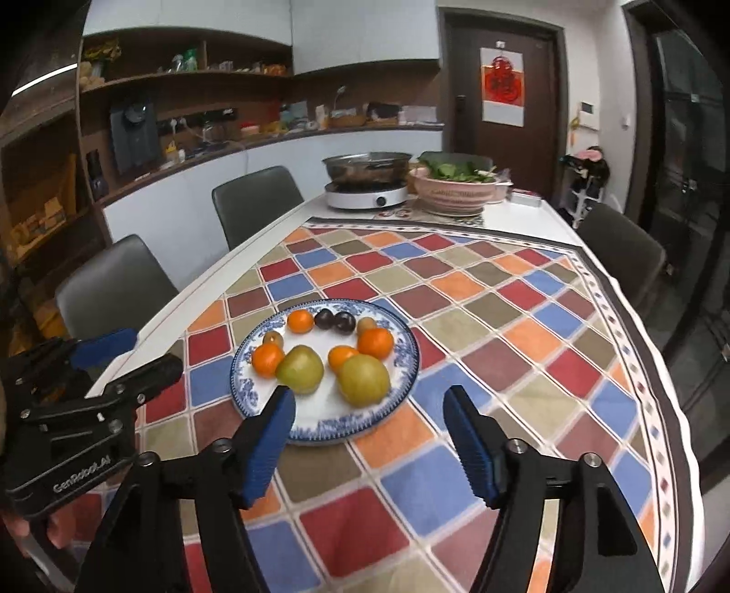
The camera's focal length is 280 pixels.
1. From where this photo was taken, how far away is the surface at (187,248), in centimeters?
95.5 cm
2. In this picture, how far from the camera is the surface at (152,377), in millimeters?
109 mm
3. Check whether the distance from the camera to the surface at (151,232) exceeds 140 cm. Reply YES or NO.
NO
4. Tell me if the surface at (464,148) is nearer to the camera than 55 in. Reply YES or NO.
NO
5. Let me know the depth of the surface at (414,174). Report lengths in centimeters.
68.3 cm
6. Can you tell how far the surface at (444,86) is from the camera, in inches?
57.8 in
